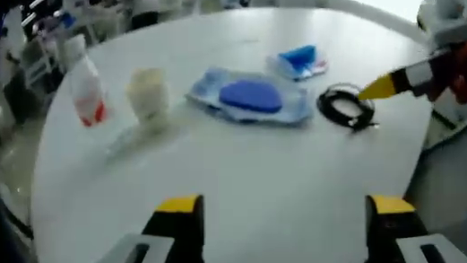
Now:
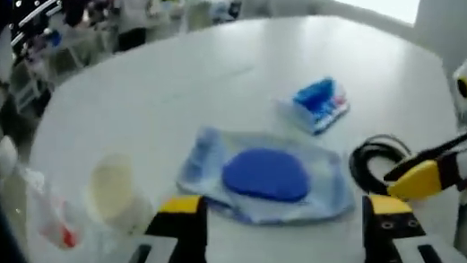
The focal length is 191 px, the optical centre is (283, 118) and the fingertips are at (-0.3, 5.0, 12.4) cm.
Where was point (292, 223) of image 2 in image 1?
[265, 122]
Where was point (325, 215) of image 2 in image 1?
[290, 121]
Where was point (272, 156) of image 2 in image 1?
[257, 86]
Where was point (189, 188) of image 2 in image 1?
[195, 97]
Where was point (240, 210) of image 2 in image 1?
[227, 112]
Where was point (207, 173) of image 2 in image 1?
[210, 92]
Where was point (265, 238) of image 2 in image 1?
[244, 131]
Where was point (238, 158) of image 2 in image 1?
[233, 84]
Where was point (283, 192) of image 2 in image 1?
[261, 105]
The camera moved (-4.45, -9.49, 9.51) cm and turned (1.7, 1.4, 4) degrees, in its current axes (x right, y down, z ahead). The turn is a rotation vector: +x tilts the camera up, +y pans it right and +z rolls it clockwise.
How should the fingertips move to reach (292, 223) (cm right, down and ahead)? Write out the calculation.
In image 1: (265, 122)
Lens distortion: too large to triangulate
Depth ≈ 18.8 cm
Right of the camera ≈ 1.0 cm
Down from the camera ≈ 11.5 cm
Offset = (right, down, depth) − fingertips = (1.0, 11.5, 18.8) − (-0.3, 5.0, 12.4) = (1.3, 6.5, 6.4) cm
Would the fingertips close on that exact spot? no
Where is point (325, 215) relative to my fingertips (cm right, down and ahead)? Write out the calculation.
In image 1: (290, 121)
Lens distortion: too large to triangulate
Depth ≈ 19.0 cm
Right of the camera ≈ 4.7 cm
Down from the camera ≈ 10.8 cm
Offset = (right, down, depth) − fingertips = (4.7, 10.8, 19.0) − (-0.3, 5.0, 12.4) = (5.0, 5.8, 6.6) cm
Would the fingertips close on that exact spot? no
